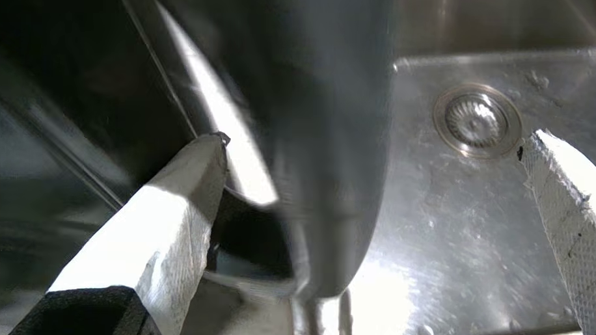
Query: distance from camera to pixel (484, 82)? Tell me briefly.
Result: The z-distance from the camera to pixel (484, 82) is 22.4 inches.
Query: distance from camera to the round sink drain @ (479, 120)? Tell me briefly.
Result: The z-distance from the camera to the round sink drain @ (479, 120) is 21.4 inches.
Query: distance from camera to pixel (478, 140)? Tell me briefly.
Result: The z-distance from the camera to pixel (478, 140) is 20.9 inches.
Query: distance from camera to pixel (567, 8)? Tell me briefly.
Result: The z-distance from the camera to pixel (567, 8) is 20.7 inches.
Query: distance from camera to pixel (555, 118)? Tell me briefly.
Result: The z-distance from the camera to pixel (555, 118) is 21.4 inches.
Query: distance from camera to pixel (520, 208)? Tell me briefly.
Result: The z-distance from the camera to pixel (520, 208) is 19.1 inches.
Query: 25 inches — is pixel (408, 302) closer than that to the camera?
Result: yes
